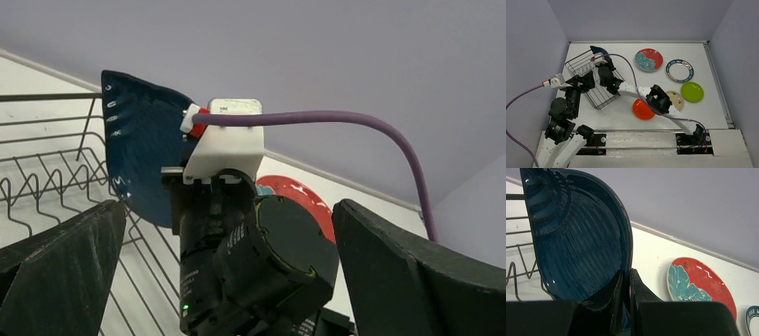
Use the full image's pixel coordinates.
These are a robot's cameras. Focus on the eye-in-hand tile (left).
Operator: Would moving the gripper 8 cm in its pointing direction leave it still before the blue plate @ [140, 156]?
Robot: yes
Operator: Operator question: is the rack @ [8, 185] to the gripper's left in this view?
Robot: yes
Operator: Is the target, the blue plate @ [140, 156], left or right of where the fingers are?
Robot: left
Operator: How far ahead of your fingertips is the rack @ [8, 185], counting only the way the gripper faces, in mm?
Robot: 206 mm
